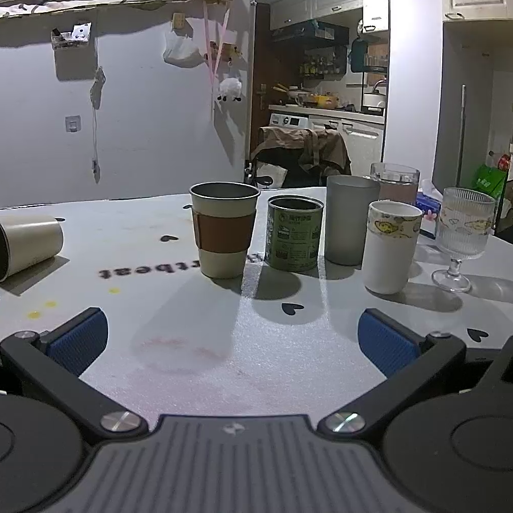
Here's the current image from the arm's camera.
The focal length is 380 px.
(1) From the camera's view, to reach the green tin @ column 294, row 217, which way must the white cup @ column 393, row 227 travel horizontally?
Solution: left
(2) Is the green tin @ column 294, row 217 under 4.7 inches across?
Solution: Yep
